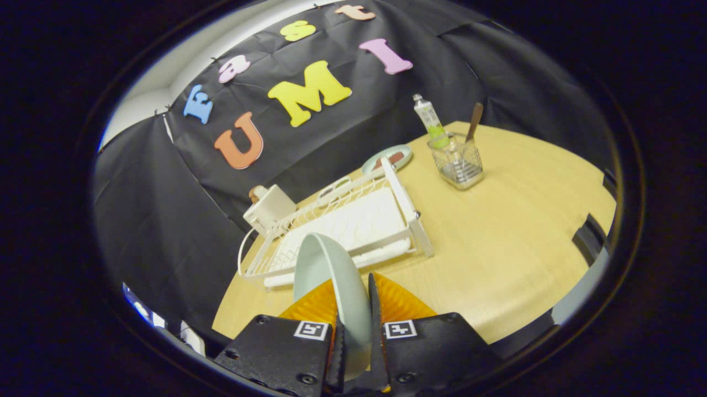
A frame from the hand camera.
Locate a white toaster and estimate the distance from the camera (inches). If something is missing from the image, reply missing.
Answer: missing
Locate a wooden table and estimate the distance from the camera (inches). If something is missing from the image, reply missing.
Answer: (497, 237), 7.7 inches
